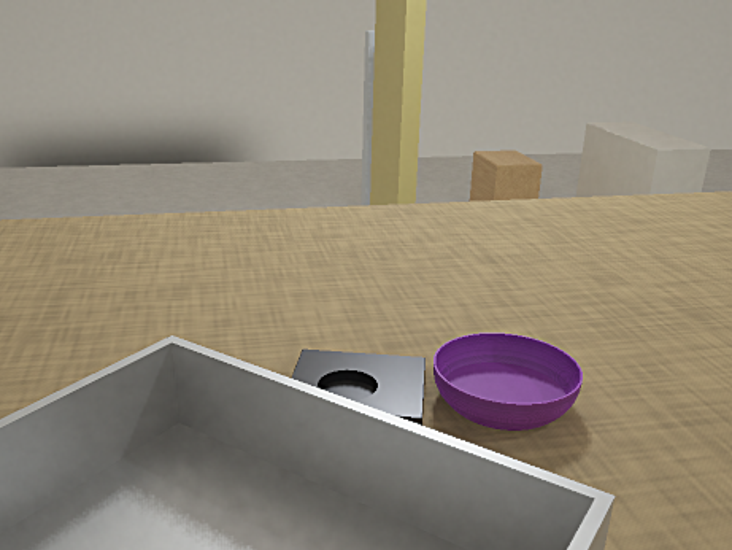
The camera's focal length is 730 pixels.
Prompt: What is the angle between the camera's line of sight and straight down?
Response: 68°

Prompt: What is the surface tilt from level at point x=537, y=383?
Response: 0°

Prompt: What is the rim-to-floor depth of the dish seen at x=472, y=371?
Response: 0.7 inches

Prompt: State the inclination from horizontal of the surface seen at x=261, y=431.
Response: 90°

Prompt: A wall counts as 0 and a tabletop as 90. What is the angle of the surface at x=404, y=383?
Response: 90°

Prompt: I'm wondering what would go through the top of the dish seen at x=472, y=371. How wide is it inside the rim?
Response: 3.3 inches

